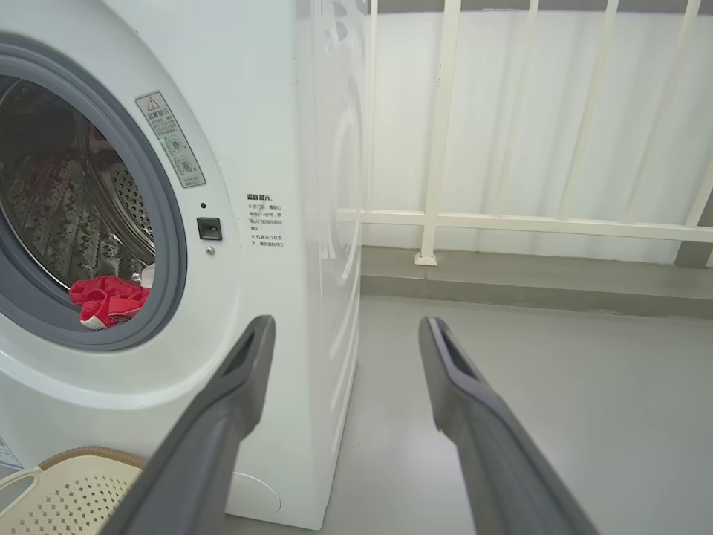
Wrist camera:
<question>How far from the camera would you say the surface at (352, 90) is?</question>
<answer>458 millimetres</answer>
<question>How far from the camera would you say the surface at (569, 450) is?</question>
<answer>656 millimetres</answer>
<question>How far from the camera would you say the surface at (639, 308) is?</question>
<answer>1077 millimetres</answer>
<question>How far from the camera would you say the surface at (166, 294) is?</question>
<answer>368 millimetres</answer>
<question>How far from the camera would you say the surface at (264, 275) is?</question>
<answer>324 millimetres</answer>
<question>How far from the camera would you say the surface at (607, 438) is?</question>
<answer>679 millimetres</answer>
